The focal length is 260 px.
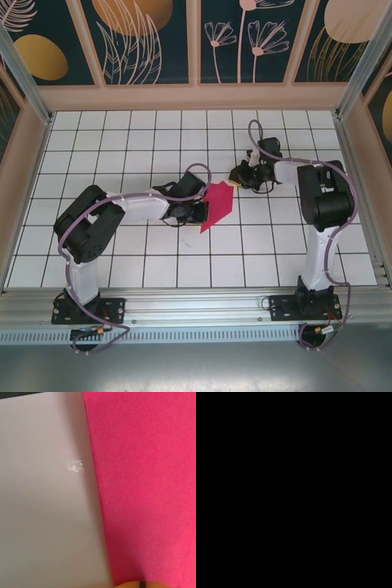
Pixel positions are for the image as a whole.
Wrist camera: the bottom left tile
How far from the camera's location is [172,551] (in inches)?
3.49

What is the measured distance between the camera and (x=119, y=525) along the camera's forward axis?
0.08 metres

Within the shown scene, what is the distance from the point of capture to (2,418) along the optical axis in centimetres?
7.1

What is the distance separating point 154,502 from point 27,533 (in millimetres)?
39

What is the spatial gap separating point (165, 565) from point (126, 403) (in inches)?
2.15

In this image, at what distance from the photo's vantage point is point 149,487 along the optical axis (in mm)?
82

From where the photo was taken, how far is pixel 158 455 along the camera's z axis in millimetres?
81

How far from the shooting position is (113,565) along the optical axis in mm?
83

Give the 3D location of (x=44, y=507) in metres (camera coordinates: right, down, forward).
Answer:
(-0.014, 0.005, 0.076)

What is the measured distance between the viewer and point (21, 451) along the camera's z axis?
72mm

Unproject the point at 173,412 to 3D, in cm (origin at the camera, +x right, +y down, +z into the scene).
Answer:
(2.4, -2.5, 8.1)

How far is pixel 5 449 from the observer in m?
0.07

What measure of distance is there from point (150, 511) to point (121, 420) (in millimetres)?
29

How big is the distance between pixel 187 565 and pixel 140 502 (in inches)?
1.26
